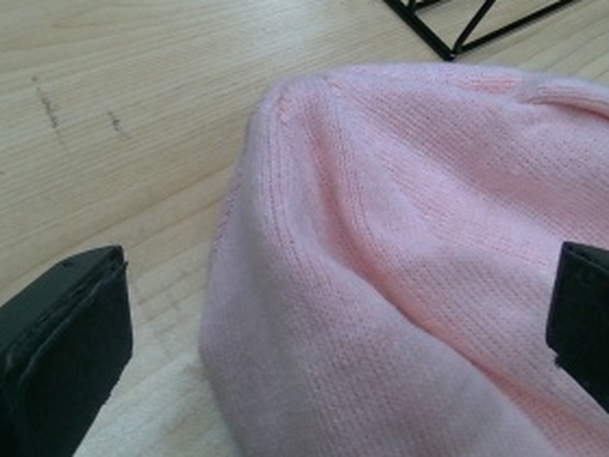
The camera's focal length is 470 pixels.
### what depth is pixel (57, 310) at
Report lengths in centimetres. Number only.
6.7

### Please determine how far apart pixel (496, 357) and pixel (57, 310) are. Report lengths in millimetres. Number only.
94

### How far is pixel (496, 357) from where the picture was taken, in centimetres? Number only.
11.1

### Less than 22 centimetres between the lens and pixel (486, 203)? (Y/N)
Y

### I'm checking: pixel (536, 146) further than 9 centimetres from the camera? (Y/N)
Y

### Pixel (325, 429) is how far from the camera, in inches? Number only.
4.3

